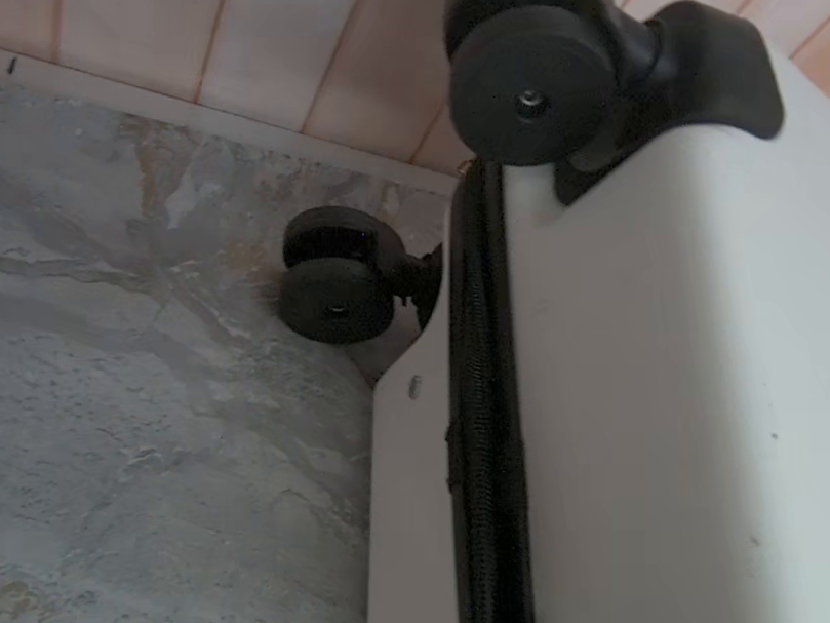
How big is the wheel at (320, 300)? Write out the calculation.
Actual span ≈ 5.5 cm
Edges: (278, 300), (393, 300)
Span in pixels = 393 − 278 = 115 px
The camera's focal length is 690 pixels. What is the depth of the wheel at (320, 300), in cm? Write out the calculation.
Distance = focal length × actual span / span in pixels = 690 × 5.5 / 115 = 33.0 cm
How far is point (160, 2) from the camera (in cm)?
35.7
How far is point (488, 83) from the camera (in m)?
0.230
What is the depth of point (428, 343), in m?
0.293
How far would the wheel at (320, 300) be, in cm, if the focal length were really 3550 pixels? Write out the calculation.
Distance = focal length × actual span / span in pixels = 3550 × 5.5 / 115 = 169.8 cm
